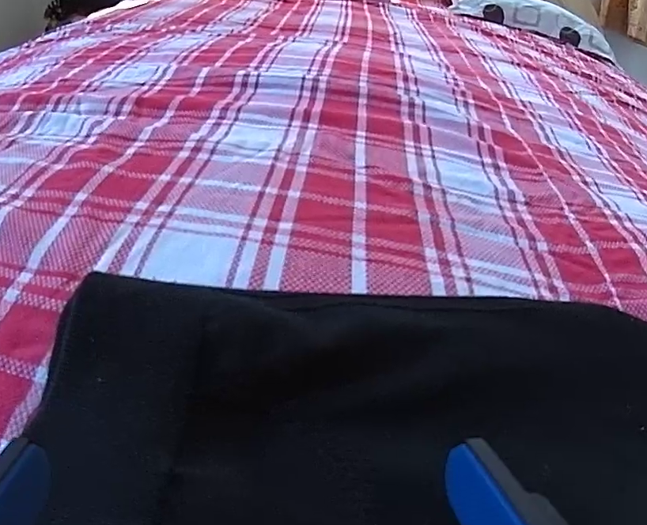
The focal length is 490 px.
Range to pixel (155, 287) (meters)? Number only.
0.174
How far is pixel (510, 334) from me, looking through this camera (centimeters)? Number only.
20.4
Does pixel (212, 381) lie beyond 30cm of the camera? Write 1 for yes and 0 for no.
0
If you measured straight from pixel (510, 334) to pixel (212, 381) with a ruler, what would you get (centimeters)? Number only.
13.1
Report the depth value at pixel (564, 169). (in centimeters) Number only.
40.1
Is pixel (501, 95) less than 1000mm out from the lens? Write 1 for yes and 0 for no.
1
